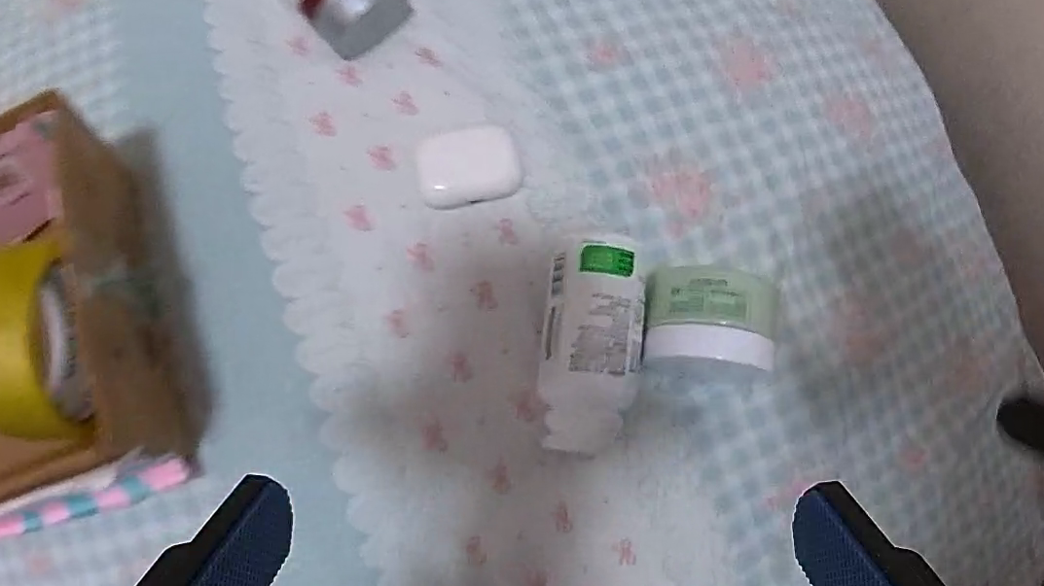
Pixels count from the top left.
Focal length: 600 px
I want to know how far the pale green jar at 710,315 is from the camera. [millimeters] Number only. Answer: 265
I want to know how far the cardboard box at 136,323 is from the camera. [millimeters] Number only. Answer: 236
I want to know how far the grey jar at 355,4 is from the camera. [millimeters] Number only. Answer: 288
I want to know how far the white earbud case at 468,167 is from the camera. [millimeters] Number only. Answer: 307
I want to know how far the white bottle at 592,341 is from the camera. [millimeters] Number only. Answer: 275
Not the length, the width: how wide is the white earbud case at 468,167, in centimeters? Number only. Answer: 5.5
